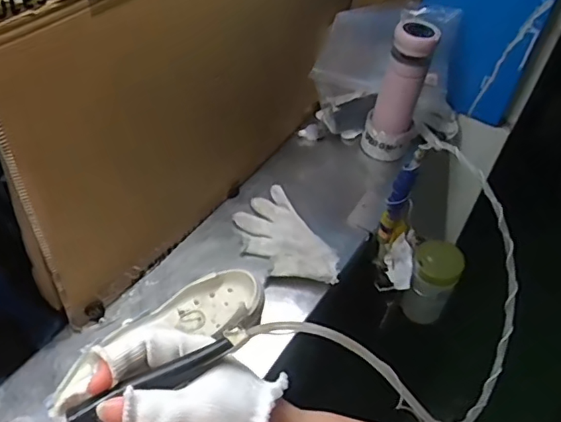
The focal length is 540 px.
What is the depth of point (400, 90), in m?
0.86
